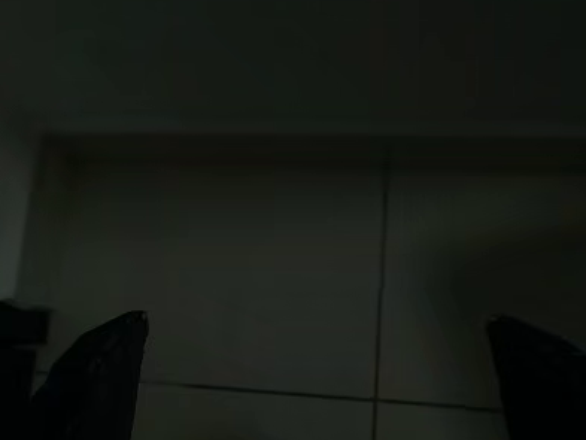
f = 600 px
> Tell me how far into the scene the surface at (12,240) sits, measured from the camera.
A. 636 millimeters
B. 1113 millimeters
A. 636 millimeters
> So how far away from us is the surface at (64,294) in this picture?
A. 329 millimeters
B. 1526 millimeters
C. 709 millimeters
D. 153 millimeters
C. 709 millimeters
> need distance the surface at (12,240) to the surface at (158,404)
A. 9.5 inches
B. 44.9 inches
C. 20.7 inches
A. 9.5 inches
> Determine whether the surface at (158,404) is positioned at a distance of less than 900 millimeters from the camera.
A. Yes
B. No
A. Yes
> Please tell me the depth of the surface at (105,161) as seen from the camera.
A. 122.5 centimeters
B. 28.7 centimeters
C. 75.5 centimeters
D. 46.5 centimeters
C. 75.5 centimeters
